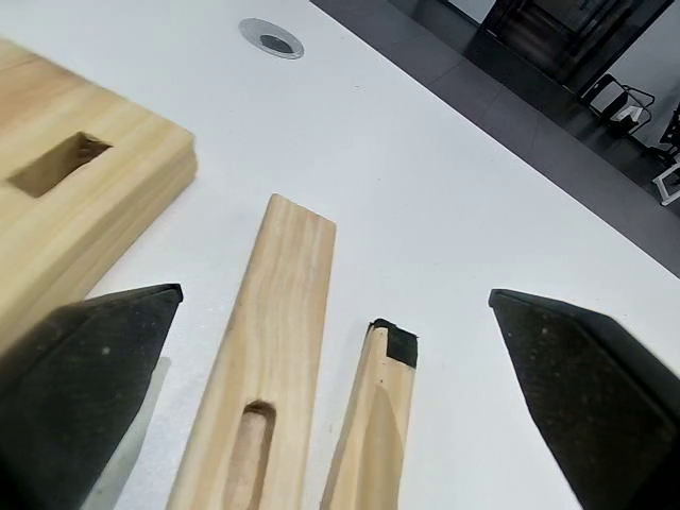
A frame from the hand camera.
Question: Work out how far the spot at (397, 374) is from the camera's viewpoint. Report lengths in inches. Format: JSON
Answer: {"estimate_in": 5.5}

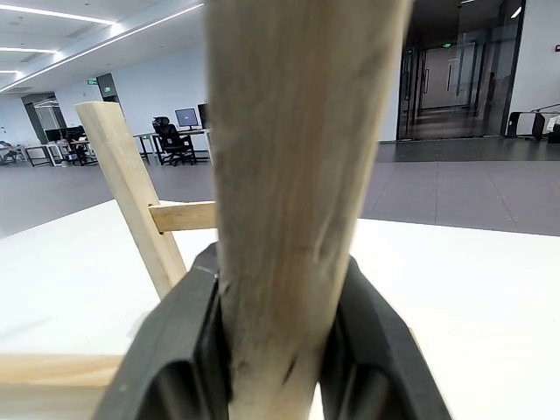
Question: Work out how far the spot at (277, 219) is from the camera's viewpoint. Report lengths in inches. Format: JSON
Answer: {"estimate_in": 2.1}

